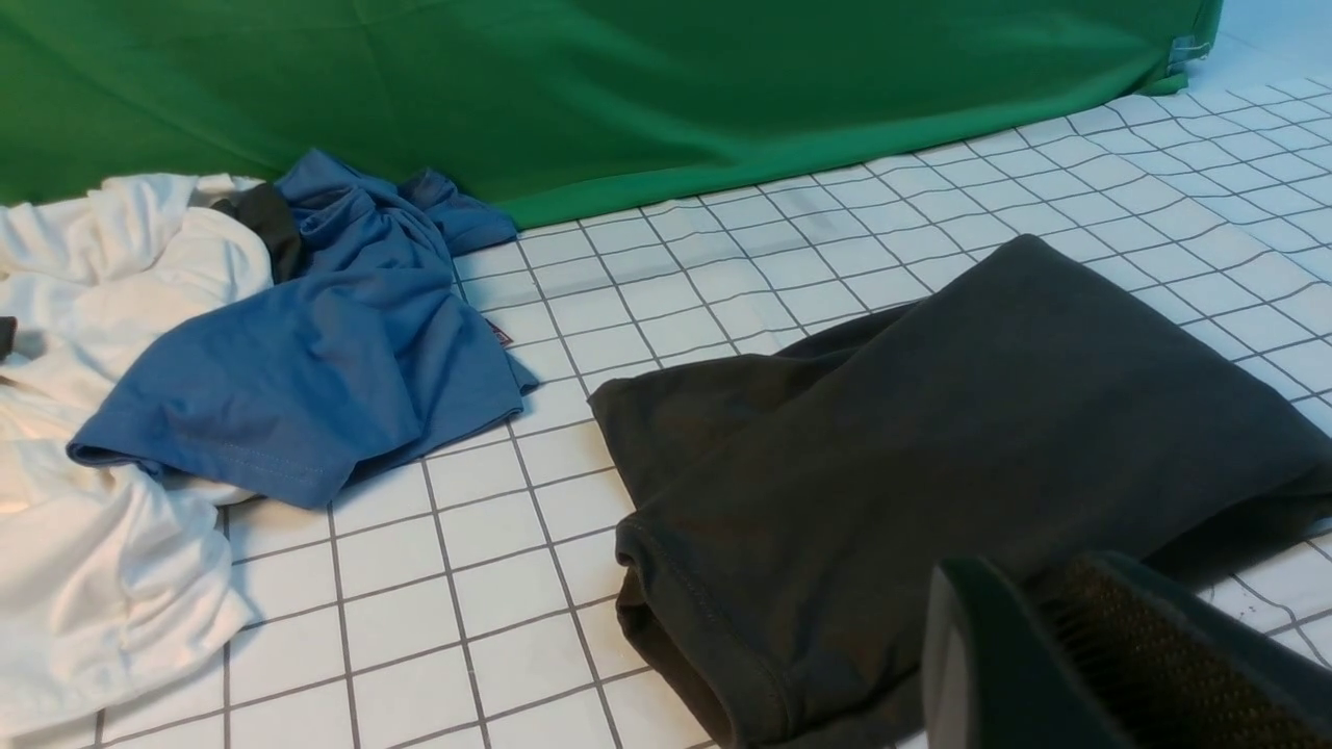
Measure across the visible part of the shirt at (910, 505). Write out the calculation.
Actual size ~ 32.3 cm
Edges: (616, 609), (1263, 382)
Size in the image = sqrt((1263 - 616)**2 + (609 - 382)**2) = 686 px
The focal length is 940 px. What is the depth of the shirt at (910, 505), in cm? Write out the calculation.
Depth = focal length * actual size / size in the image = 940 * 32.3 / 686 = 44.3 cm
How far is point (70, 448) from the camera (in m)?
0.423
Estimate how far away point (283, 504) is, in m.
0.469
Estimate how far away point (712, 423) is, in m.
0.479
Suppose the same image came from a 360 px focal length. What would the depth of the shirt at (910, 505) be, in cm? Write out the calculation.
Depth = focal length * actual size / size in the image = 360 * 32.3 / 686 = 17.0 cm
